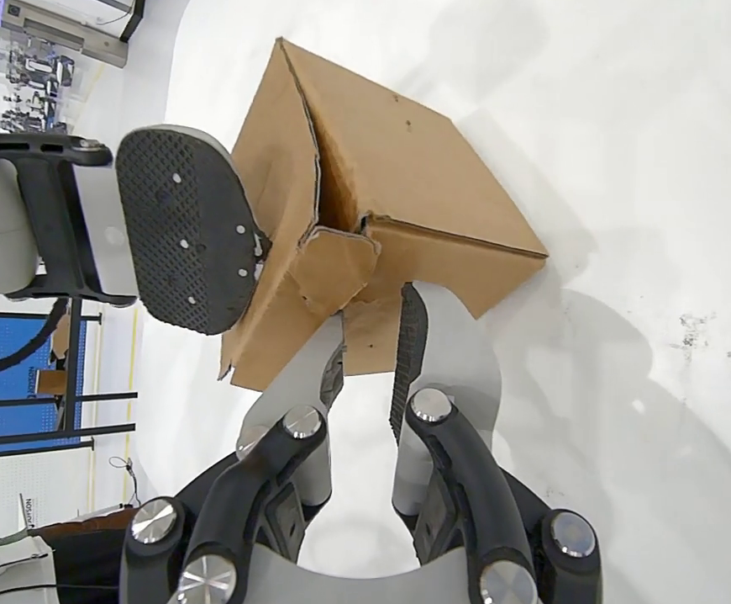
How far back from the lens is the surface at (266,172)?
It's roughly 13.1 centimeters from the lens.

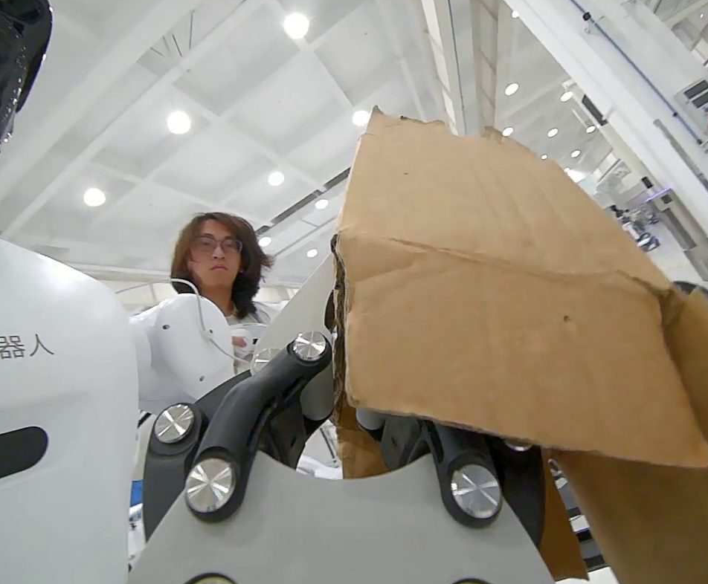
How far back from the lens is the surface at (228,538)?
It's roughly 5.9 centimeters from the lens.

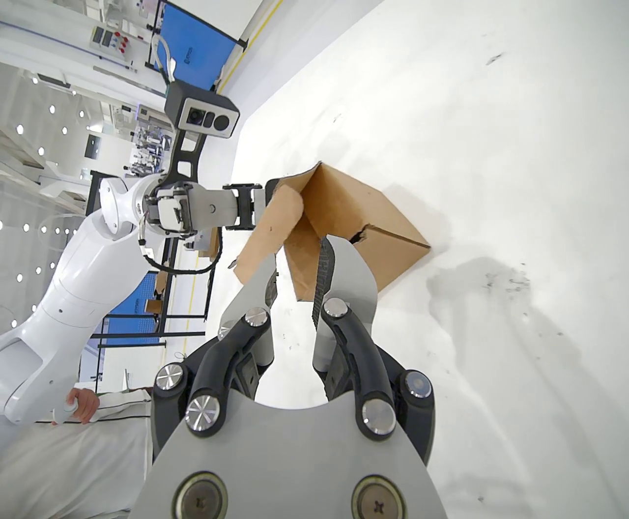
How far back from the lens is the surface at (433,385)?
It's roughly 16.7 centimeters from the lens.

